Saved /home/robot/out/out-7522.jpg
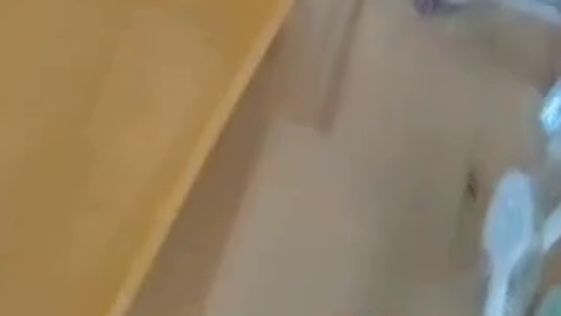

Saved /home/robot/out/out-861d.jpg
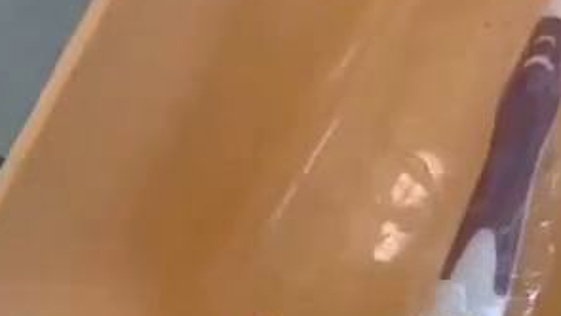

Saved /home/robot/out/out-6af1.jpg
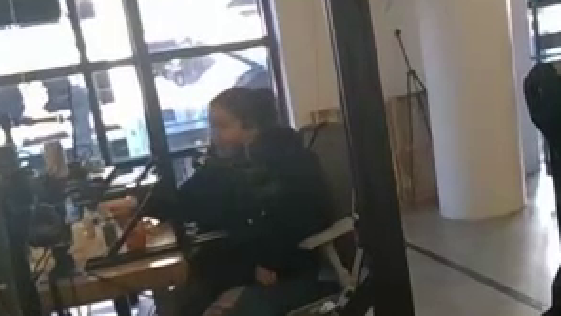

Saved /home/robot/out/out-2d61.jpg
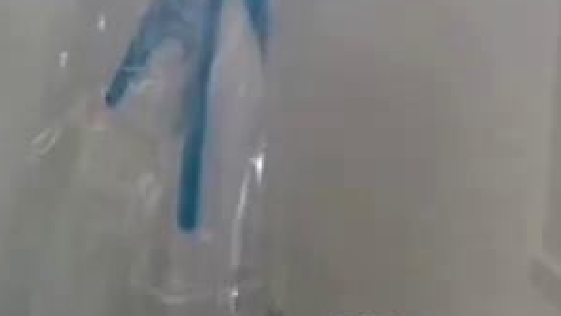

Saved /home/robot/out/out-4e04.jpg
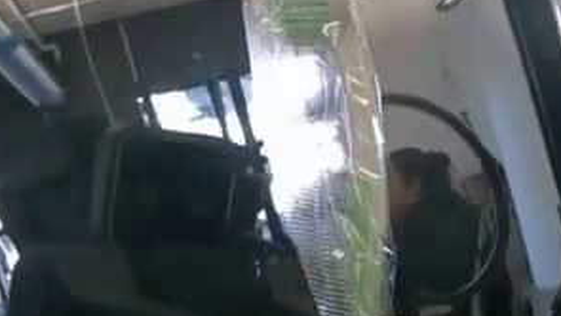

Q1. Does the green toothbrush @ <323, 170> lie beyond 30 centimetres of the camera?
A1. No

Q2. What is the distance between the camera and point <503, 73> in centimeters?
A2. 461.0 centimetres

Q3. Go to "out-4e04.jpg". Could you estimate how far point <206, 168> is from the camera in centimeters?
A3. 23.6 centimetres

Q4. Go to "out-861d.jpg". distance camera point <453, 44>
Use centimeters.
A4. 15.3 centimetres

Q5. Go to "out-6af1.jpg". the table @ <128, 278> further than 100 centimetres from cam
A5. Yes

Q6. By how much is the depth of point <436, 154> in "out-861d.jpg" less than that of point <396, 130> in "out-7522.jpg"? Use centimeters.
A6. 6.5 centimetres

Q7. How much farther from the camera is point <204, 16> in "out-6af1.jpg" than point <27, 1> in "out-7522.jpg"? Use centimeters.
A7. 438.5 centimetres

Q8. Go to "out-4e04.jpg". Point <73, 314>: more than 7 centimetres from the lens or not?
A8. Yes

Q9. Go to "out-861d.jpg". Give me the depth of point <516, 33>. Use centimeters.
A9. 14.8 centimetres

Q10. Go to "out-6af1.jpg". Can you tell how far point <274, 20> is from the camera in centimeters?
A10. 464.4 centimetres

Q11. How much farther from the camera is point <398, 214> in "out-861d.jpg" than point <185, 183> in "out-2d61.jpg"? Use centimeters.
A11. 2.7 centimetres

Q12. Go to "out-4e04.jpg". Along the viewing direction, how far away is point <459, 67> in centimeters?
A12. 496.0 centimetres

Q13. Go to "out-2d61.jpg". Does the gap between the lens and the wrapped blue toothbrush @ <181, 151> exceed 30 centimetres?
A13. No

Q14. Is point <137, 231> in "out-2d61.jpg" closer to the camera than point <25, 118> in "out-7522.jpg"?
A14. Yes

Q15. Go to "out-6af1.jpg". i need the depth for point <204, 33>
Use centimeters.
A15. 459.7 centimetres

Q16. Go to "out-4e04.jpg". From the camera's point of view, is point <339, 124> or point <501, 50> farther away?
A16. Point <501, 50>

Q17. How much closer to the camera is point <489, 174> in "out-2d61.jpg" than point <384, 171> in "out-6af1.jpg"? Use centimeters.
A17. 48.8 centimetres

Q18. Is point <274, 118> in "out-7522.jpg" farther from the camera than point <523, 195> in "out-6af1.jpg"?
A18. No

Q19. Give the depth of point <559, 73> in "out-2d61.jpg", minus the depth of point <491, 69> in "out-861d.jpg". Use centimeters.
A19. -2.5 centimetres

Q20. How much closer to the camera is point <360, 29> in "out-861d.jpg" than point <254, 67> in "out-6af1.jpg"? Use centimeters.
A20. 450.1 centimetres

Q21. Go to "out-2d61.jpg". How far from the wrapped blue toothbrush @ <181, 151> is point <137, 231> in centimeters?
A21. 1.8 centimetres

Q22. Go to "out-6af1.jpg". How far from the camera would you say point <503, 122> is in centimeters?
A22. 452.2 centimetres

